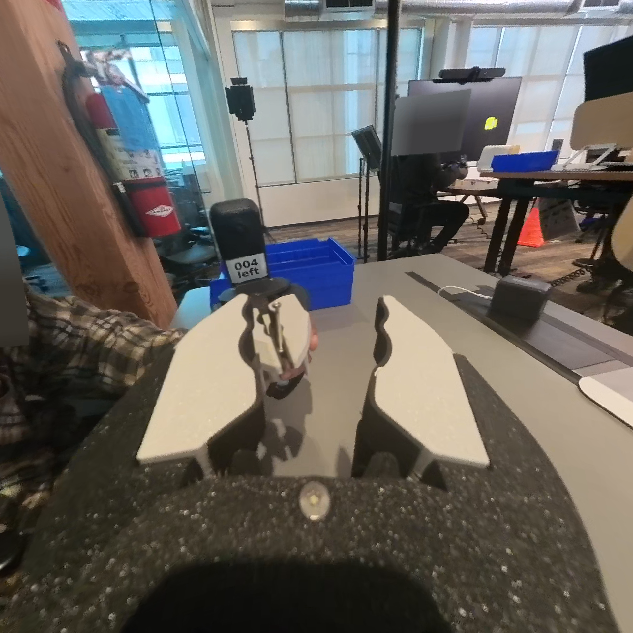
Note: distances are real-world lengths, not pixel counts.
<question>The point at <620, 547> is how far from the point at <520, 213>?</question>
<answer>about 8.3 ft</answer>
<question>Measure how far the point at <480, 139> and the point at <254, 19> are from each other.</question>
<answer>about 11.6 ft</answer>
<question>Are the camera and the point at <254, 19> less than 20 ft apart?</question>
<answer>yes</answer>
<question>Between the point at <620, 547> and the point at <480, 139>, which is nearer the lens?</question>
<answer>the point at <620, 547></answer>
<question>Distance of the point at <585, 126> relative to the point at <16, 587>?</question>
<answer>about 8.3 ft</answer>
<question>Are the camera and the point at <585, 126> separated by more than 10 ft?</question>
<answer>no</answer>
